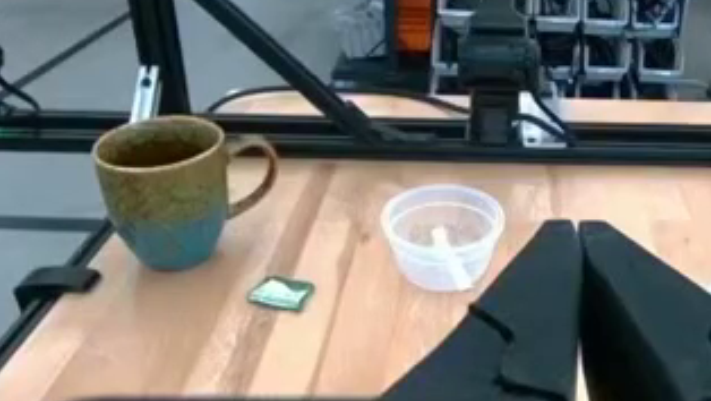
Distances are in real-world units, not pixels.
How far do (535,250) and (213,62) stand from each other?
10.178 feet

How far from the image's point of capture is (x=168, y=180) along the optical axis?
0.607m

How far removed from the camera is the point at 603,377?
86 mm

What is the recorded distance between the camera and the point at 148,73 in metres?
0.797

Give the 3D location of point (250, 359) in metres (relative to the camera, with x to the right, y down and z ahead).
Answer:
(-0.073, 0.115, 0.576)

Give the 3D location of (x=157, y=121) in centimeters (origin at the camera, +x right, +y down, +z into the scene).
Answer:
(-16.5, -7.0, 66.5)

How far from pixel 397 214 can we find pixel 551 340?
572mm

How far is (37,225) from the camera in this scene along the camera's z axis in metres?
2.240

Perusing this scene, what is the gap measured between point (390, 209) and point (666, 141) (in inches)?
14.38

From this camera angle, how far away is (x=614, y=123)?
827 mm

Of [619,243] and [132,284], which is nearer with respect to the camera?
[619,243]

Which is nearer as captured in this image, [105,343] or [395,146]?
[105,343]

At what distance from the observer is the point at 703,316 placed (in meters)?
0.070

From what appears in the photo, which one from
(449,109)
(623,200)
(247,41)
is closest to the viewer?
(623,200)

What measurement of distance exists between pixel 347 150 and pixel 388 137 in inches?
1.85

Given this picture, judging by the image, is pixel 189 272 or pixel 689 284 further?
pixel 189 272

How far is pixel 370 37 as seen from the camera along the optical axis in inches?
107.65

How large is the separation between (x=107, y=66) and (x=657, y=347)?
3.281m

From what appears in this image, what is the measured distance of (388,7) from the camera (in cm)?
259.3

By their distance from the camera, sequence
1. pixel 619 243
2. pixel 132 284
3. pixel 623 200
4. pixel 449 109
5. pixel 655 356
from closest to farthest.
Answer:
pixel 655 356 < pixel 619 243 < pixel 132 284 < pixel 623 200 < pixel 449 109

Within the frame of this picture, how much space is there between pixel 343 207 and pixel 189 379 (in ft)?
0.780

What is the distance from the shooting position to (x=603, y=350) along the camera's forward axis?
85 millimetres

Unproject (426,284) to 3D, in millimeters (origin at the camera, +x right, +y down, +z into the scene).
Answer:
(62, 70, 625)
